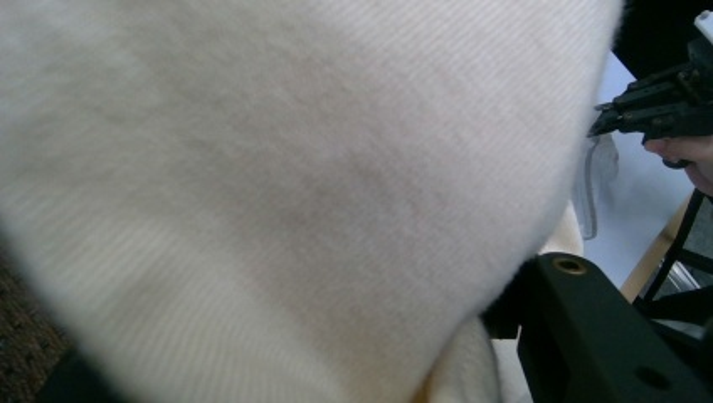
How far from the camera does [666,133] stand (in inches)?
13.74

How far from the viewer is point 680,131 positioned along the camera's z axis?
0.344 m

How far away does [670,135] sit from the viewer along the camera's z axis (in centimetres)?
35.0

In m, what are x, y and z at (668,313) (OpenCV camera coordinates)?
(0.427, 0.153, 0.491)

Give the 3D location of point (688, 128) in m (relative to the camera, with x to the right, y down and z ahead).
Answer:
(0.316, -0.069, 0.342)

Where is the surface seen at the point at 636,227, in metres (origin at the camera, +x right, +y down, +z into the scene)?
(0.368, 0.035, 0.471)

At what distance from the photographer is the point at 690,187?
519 mm

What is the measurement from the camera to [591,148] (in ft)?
1.507

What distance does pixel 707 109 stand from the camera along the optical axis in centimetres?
33.4

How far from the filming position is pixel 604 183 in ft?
1.562

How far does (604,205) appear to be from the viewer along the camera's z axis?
18.35 inches

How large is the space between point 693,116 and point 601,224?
161 mm

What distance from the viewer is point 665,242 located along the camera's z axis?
482 millimetres
